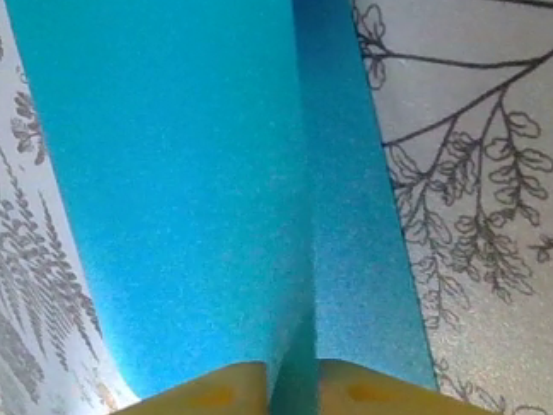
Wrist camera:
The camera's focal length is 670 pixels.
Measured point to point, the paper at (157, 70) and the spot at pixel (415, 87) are 0.052 m apart.
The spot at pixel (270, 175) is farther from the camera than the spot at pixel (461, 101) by 0.029 m.
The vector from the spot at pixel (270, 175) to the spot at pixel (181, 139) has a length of 0.022 m.
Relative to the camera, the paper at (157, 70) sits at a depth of 0.111 m.
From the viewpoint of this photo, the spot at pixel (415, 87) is 0.074 m away.
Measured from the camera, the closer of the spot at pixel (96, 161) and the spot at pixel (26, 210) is the spot at pixel (96, 161).
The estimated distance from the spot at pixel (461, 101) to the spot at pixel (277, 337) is 0.059 m.
